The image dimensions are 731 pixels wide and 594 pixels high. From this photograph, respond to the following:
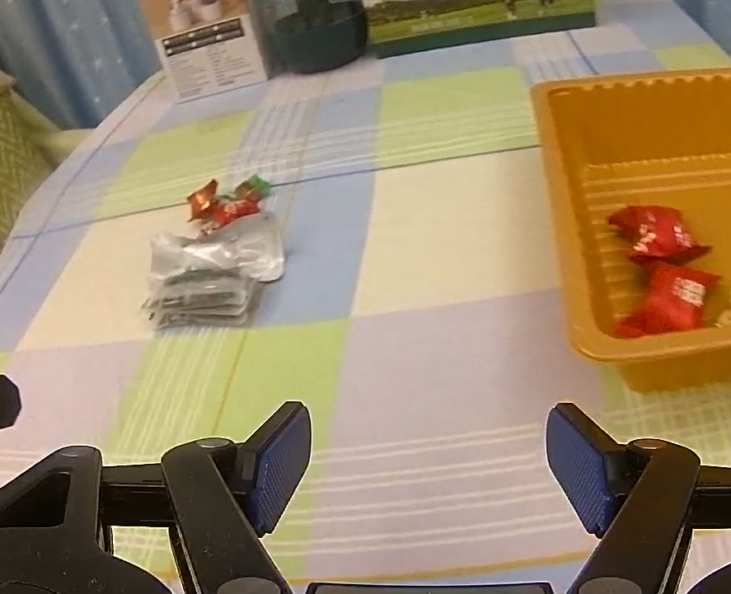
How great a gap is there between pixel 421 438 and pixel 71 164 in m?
0.617

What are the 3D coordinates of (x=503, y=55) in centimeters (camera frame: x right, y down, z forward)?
(15.0, -26.8, 63.9)

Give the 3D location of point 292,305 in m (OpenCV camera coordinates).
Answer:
(-0.049, 0.006, 0.414)

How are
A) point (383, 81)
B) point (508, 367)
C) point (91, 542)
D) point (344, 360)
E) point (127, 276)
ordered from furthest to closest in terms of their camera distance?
point (383, 81) → point (127, 276) → point (344, 360) → point (508, 367) → point (91, 542)

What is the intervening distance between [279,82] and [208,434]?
0.515 meters

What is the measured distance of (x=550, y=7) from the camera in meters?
0.645

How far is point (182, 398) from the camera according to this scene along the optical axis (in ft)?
1.231

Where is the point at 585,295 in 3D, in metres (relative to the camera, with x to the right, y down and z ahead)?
(0.098, 0.000, 0.266)

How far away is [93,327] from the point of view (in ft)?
1.490

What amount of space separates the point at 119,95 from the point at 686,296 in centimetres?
139.3

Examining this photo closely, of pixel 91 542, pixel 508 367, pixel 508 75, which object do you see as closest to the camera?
pixel 91 542

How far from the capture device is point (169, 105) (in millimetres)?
773

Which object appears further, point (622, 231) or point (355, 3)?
point (355, 3)

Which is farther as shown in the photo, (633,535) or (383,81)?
(383,81)

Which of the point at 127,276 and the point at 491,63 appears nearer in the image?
the point at 127,276

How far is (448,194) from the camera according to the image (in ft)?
1.528

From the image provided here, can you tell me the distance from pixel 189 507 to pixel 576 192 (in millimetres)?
334

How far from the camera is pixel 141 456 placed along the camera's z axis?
346 mm

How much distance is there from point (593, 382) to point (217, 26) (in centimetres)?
62.3

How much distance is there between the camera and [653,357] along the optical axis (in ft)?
0.763

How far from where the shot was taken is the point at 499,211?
1.425 ft

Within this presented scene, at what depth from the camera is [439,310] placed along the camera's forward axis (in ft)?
1.239

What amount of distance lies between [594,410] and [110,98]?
1405 millimetres
